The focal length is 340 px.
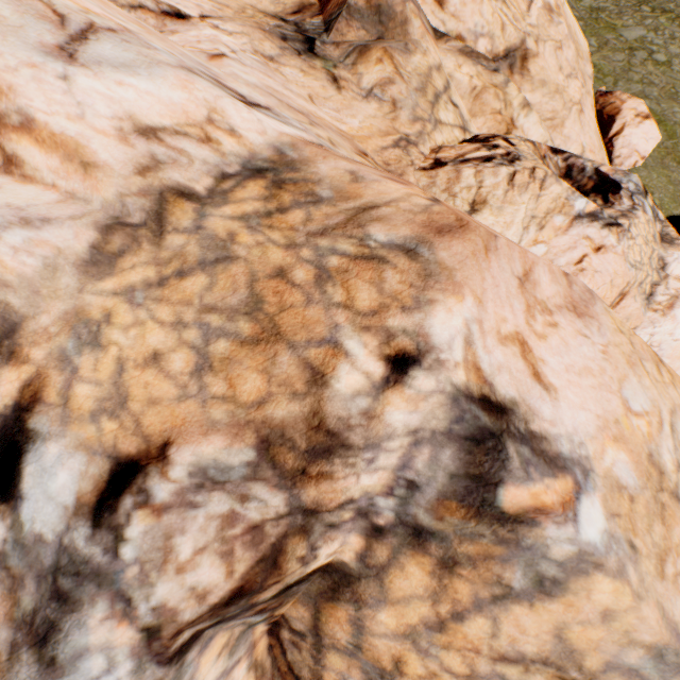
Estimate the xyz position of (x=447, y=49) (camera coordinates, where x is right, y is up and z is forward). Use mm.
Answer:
(3167, 8534, 9984)

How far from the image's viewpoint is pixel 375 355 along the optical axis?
2346mm

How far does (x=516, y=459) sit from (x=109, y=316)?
3139 millimetres

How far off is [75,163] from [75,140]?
0.18 meters

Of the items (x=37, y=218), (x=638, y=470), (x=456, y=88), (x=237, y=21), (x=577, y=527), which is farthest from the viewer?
(x=456, y=88)

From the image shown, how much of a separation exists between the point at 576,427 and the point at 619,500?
607 millimetres

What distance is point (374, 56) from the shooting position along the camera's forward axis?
26.1 ft

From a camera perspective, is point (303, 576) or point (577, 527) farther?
point (303, 576)

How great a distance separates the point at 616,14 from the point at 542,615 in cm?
2675

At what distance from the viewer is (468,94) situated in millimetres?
9773

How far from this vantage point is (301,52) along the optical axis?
26.2 ft

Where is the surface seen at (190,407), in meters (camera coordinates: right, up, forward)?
(-1.00, -0.45, 2.28)

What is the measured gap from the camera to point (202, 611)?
93.5 inches

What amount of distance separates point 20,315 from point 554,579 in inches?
172

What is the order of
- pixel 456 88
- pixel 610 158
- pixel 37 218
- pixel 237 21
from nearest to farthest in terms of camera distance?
1. pixel 37 218
2. pixel 237 21
3. pixel 456 88
4. pixel 610 158

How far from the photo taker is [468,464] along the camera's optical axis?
93.3 inches

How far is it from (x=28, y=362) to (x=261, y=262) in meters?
1.83

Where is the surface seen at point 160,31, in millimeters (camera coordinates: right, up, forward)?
(-3451, 5950, 6555)

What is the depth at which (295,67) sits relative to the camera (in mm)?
7609

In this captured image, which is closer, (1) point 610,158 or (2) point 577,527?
(2) point 577,527

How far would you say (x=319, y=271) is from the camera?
8.63 ft

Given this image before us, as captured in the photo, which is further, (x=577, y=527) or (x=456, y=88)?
(x=456, y=88)

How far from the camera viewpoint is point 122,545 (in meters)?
2.13
